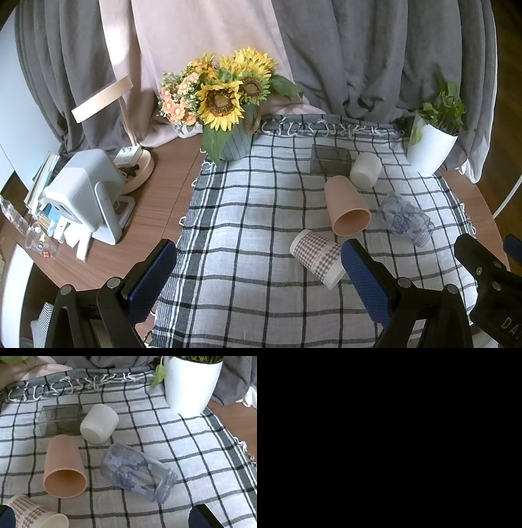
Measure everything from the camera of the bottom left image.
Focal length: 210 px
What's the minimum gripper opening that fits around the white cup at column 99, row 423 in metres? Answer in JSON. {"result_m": 0.064}
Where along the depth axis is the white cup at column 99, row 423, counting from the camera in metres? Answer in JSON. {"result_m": 0.419}
